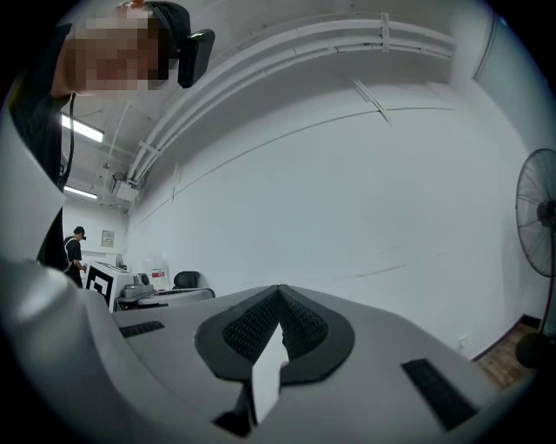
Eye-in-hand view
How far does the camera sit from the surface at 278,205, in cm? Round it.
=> 88
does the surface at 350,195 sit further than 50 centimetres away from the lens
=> Yes.
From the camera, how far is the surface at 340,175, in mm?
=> 752
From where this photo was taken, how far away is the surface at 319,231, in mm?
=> 750
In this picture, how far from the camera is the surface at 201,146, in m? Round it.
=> 1.51
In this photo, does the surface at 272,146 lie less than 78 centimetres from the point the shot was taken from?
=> No.
